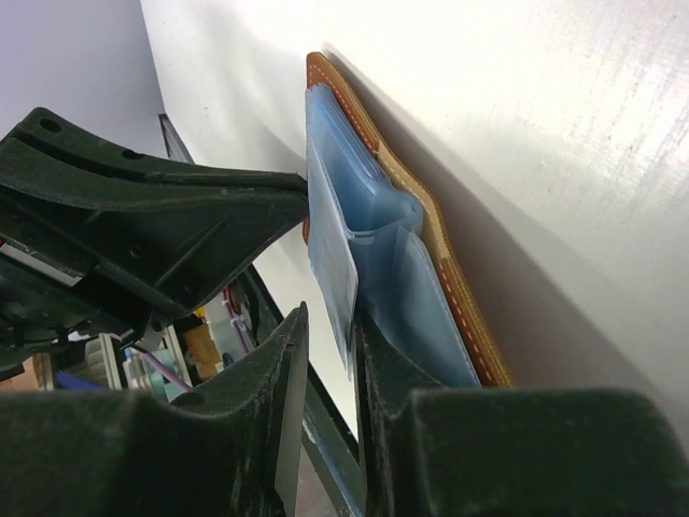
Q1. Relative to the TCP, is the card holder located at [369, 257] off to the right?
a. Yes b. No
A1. a. Yes

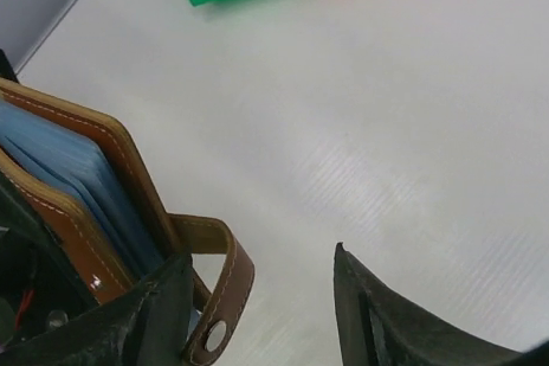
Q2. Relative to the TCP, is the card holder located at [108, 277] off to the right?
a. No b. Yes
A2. a. No

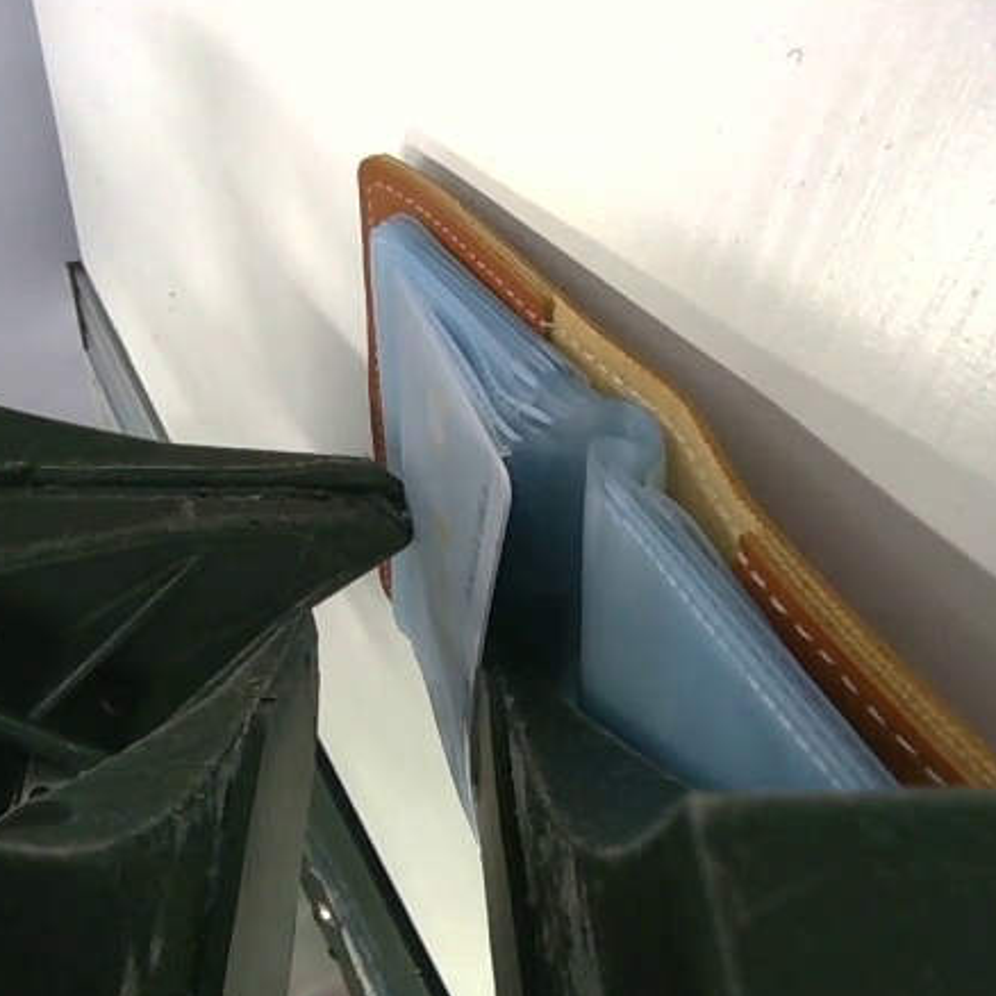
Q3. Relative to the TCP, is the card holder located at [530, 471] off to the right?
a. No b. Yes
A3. b. Yes

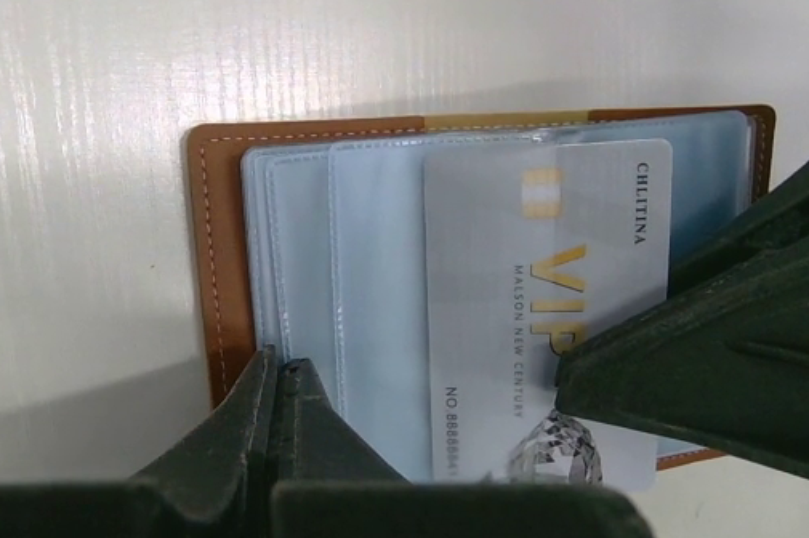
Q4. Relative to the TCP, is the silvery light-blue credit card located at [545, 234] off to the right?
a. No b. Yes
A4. b. Yes

